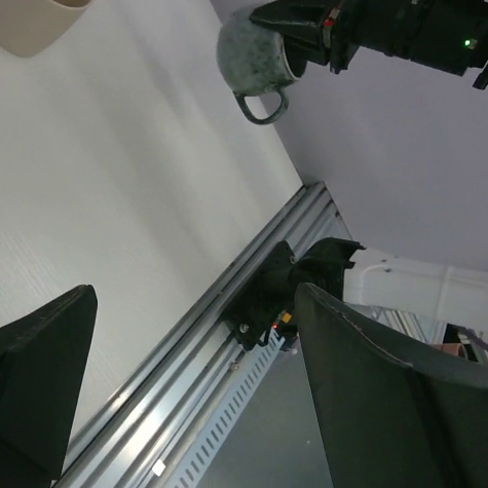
> Along the gripper's pointing direction, would the grey-blue cup at (251, 57) lie beyond a 0.17 m advance? Return a boolean.
true
> State whether the grey-blue cup at (251, 57) appears left or right of the gripper.
I'm going with right.
